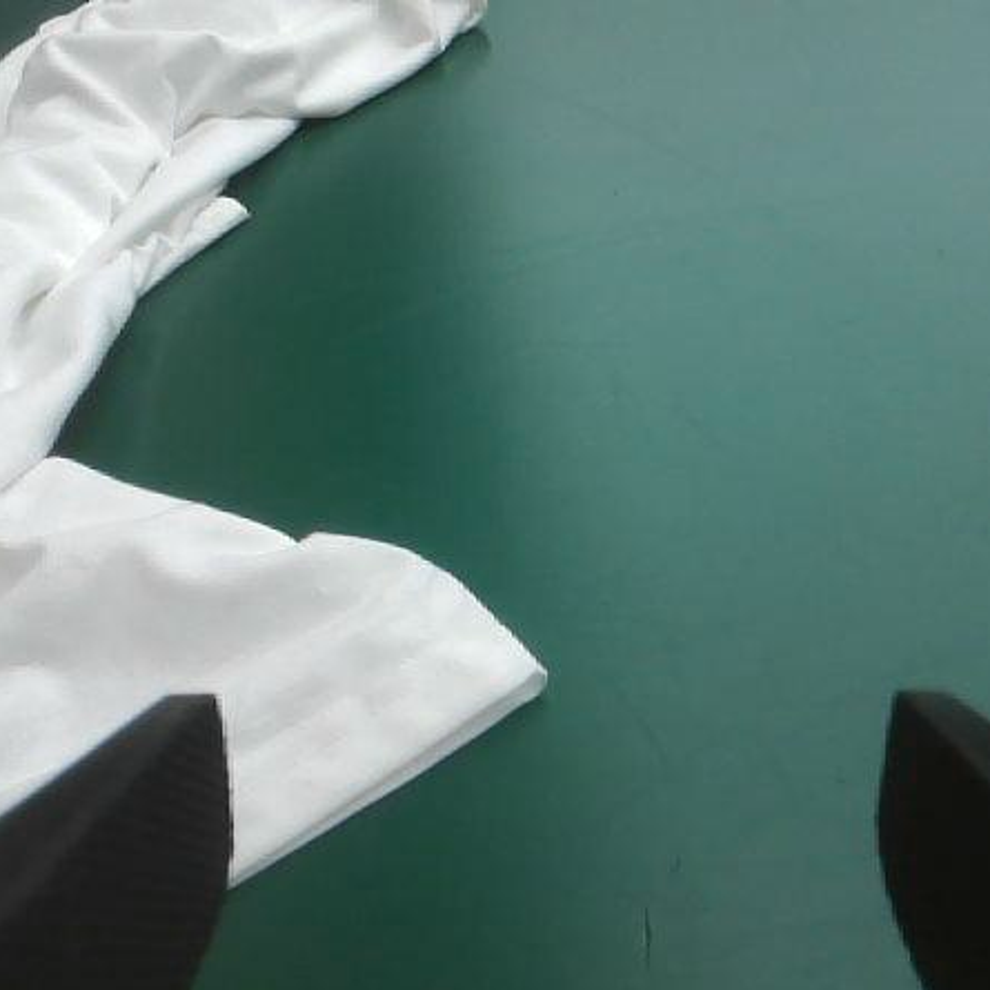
In the pointing direction, the distance still to close between the jaws and the cloth located at (34,595) is 14.9 cm.
The left/right displacement of the cloth located at (34,595) relative to the tool tip is 12.9 cm left.
